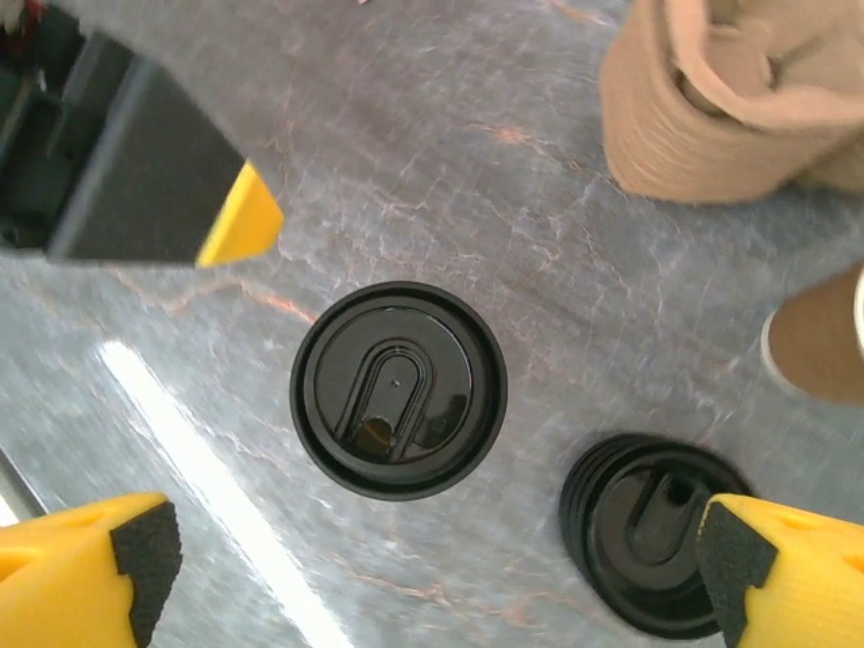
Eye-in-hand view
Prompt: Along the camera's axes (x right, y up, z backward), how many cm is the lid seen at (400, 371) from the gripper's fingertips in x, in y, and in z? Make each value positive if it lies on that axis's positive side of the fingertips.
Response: (-1.5, 1.4, -11.7)

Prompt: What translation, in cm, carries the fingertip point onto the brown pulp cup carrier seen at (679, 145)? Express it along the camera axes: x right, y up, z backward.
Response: (10.9, 11.4, -14.4)

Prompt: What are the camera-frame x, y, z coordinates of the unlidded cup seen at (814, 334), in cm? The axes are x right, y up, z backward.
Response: (18.7, -0.7, -25.9)

